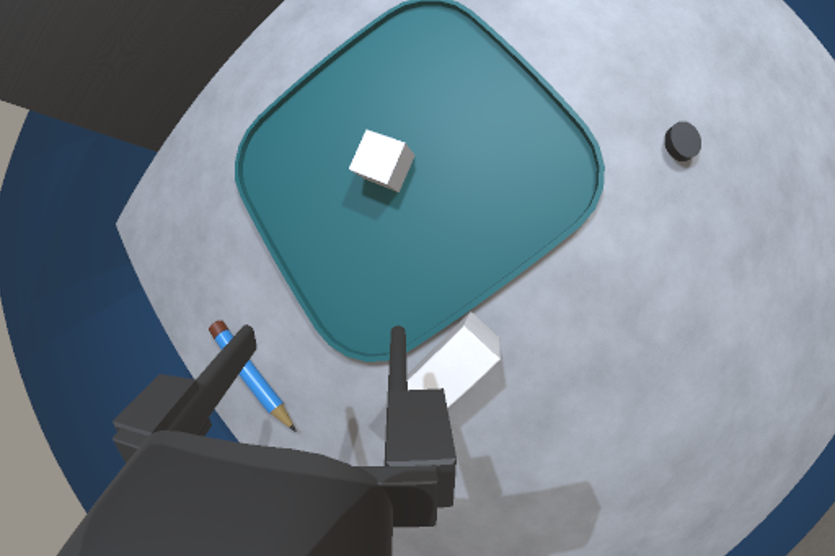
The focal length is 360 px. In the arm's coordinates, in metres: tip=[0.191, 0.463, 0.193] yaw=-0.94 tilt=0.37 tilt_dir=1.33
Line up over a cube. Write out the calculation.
Cube: pixel (382, 160)
Where the gripper would land: (396, 305)
Offset right in the picture ~ 0.002 m
Offset up in the picture ~ 0.108 m
Picture right, in the arm's axes = (cos(yaw), sin(yaw)) = (cos(-0.94), sin(-0.94)) = (0.590, -0.808)
Picture up, in the arm's axes = (-sin(yaw), cos(yaw)) = (0.808, 0.590)
Move = offset right * picture right + offset up * picture up = 0.002 * (0.590, -0.808) + 0.108 * (0.808, 0.590) = (0.088, 0.062) m
Goal = tip + move = (0.191, 0.463) + (0.088, 0.062) = (0.279, 0.525) m
Length of the move = sqrt(0.088**2 + 0.062**2) = 0.108 m
Lined up already (within 0.02 m)? 0.108 >= 0.02, so no
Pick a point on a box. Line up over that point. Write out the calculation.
Box: pixel (457, 359)
Where the gripper would land: (396, 305)
Offset right in the picture ~ 0.054 m
Offset up in the picture ~ -0.027 m
Picture right, in the arm's axes = (cos(yaw), sin(yaw)) = (cos(-0.94), sin(-0.94)) = (0.590, -0.808)
Picture up, in the arm's axes = (-sin(yaw), cos(yaw)) = (0.808, 0.590)
Move = offset right * picture right + offset up * picture up = 0.054 * (0.590, -0.808) + (-0.027) * (0.808, 0.590) = (0.010, -0.060) m
Goal = tip + move = (0.191, 0.463) + (0.010, -0.060) = (0.201, 0.403) m
Length of the move = sqrt(0.010**2 + (-0.060)**2) = 0.061 m
Lined up already (within 0.02 m)? 0.061 >= 0.02, so no
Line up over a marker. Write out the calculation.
Marker: pixel (253, 379)
Where the gripper would land: (396, 305)
Offset right in the picture ~ -0.136 m
Offset up in the picture ~ -0.071 m
Picture right, in the arm's axes = (cos(yaw), sin(yaw)) = (cos(-0.94), sin(-0.94)) = (0.590, -0.808)
Picture up, in the arm's axes = (-sin(yaw), cos(yaw)) = (0.808, 0.590)
Move = offset right * picture right + offset up * picture up = -0.136 * (0.590, -0.808) + (-0.071) * (0.808, 0.590) = (-0.138, 0.068) m
Goal = tip + move = (0.191, 0.463) + (-0.138, 0.068) = (0.053, 0.531) m
Length of the move = sqrt((-0.138)**2 + 0.068**2) = 0.154 m
Lined up already (within 0.02 m)? 0.154 >= 0.02, so no
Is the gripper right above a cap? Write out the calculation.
Cap: pixel (682, 141)
Where the gripper would land: (396, 305)
Offset right in the picture ~ 0.242 m
Offset up in the picture ~ 0.116 m
Picture right, in the arm's axes = (cos(yaw), sin(yaw)) = (cos(-0.94), sin(-0.94)) = (0.590, -0.808)
Picture up, in the arm's axes = (-sin(yaw), cos(yaw)) = (0.808, 0.590)
Move = offset right * picture right + offset up * picture up = 0.242 * (0.590, -0.808) + 0.116 * (0.808, 0.590) = (0.237, -0.127) m
Goal = tip + move = (0.191, 0.463) + (0.237, -0.127) = (0.428, 0.336) m
Length of the move = sqrt(0.237**2 + (-0.127)**2) = 0.269 m
Lined up (within 0.02 m)? 0.269 >= 0.02, so no
